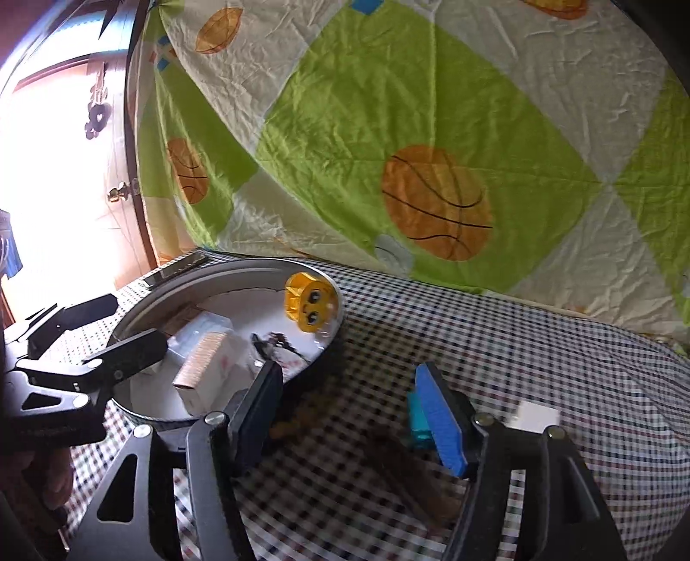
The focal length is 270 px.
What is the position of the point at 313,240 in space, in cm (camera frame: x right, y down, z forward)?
(-6.2, -10.0, 46.1)

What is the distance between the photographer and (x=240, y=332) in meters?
0.307

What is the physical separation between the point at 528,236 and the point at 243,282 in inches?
15.99

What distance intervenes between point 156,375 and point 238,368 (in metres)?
0.106

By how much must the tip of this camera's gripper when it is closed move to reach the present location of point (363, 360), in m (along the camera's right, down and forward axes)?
(0.015, 0.030, 0.144)

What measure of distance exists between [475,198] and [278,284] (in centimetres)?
29.1

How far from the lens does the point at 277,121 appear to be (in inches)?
13.18

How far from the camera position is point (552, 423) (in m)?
0.147

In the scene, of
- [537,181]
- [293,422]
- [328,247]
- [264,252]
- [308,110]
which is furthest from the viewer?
[264,252]

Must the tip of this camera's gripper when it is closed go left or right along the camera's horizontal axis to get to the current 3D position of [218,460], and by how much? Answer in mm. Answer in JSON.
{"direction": "left", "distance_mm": 37}

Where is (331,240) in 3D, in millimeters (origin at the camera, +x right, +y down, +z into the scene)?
(-29, -97, 448)

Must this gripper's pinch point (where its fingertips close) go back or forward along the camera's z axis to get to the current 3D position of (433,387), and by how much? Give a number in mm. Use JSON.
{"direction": "back", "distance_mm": 32}

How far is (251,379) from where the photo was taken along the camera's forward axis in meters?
0.243

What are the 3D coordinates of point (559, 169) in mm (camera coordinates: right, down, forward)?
(260, -156, 218)

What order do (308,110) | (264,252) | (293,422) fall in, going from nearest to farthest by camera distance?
1. (293,422)
2. (308,110)
3. (264,252)

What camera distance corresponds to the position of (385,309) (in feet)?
1.154

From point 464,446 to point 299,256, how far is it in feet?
1.524

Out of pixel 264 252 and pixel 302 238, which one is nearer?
pixel 302 238

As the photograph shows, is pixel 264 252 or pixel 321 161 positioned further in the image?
pixel 264 252

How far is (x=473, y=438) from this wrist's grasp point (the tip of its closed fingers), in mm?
73

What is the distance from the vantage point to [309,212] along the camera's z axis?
16.81 inches

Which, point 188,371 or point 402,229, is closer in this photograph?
point 188,371

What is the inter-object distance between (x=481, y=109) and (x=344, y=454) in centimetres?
38.4

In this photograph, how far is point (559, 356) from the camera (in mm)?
245

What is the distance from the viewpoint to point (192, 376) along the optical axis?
0.186 meters

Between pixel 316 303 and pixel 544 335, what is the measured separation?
0.989 feet

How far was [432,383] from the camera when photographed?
99 millimetres
